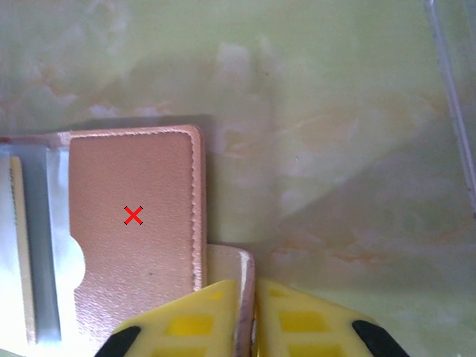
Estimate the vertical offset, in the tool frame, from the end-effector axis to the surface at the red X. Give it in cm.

up by 1.6

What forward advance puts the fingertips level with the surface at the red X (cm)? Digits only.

2.1

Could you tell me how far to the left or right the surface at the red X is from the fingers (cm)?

left by 4.1

